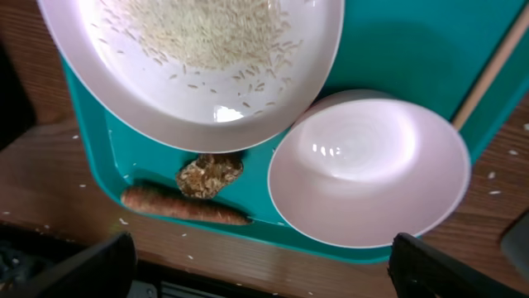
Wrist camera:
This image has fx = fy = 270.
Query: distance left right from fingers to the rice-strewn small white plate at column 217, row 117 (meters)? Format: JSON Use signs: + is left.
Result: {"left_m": 0.036}
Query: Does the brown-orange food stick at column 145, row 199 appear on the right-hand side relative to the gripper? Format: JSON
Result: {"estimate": false}
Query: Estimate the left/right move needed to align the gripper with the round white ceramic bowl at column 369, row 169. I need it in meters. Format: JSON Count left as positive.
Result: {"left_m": -0.087}
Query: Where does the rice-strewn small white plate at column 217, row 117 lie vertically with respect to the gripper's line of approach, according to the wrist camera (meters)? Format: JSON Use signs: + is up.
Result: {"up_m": 0.004}
